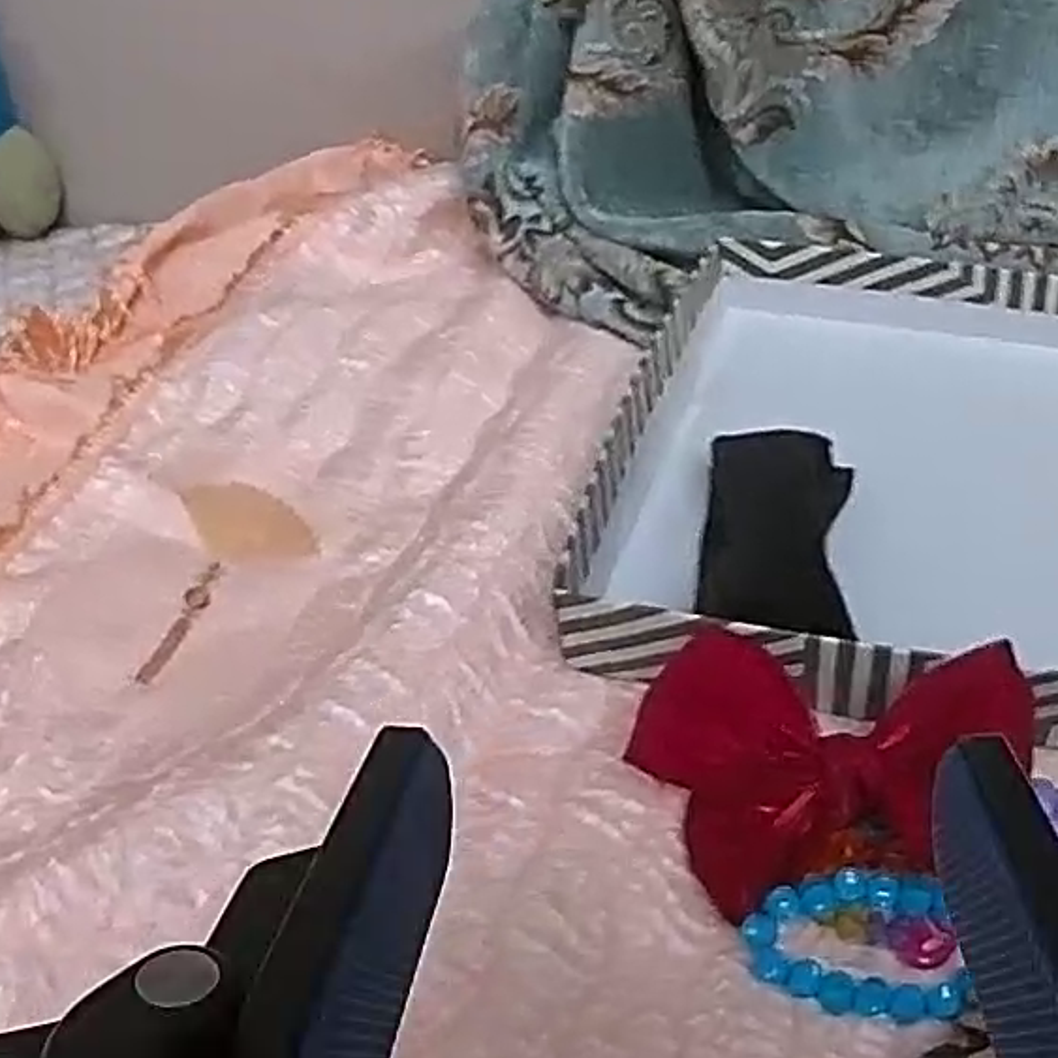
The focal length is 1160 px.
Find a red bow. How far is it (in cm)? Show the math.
Location: (726, 730)
Edges: (685, 787), (1026, 681)
Span in the image = √((1026 - 685)² + (787 - 681)²) = 357 px
Physical span ≈ 9.7 cm
Distance = focal length · physical span / span in the image = 1160 · 9.7 / 357 = 31.5 cm
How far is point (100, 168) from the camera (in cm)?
72.3
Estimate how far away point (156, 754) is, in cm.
33.7
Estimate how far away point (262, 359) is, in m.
0.498
